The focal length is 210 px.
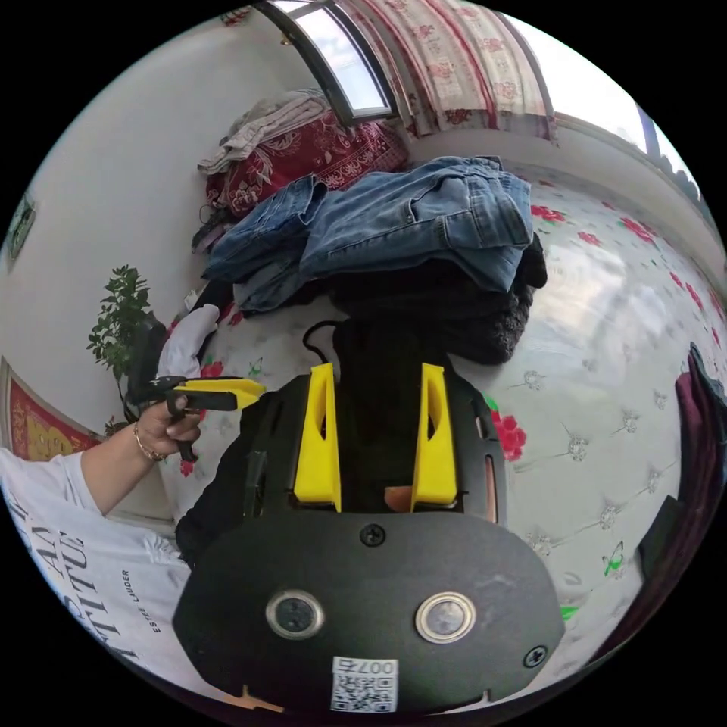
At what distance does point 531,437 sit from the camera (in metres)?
0.235

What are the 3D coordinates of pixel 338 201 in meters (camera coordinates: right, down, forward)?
(-0.046, -0.335, 0.343)

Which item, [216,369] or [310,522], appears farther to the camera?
[216,369]

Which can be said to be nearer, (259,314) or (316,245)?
(316,245)

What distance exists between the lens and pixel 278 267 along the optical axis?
0.467 meters

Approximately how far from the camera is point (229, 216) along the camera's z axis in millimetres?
767

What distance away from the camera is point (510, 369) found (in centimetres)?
29.3

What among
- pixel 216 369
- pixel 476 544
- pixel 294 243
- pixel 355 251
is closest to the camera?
pixel 476 544

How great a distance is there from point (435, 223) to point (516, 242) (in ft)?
0.285

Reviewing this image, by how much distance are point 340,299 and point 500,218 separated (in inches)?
13.36

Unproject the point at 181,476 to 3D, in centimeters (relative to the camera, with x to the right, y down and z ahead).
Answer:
(-49.8, 29.2, 41.8)

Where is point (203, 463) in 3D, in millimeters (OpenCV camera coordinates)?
(-395, 232, 416)

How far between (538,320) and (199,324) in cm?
97.0

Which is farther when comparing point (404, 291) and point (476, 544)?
point (404, 291)

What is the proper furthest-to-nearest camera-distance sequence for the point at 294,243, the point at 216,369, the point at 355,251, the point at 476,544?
the point at 216,369 → the point at 294,243 → the point at 355,251 → the point at 476,544

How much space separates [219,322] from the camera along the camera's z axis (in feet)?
2.397

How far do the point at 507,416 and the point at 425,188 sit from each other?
340 millimetres

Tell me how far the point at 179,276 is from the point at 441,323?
4.578ft

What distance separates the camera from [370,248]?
0.246 meters

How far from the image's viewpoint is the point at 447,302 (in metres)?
0.296

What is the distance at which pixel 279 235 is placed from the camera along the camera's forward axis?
1.214 feet

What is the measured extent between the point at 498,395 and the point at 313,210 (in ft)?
1.692

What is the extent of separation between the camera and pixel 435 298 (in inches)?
12.05
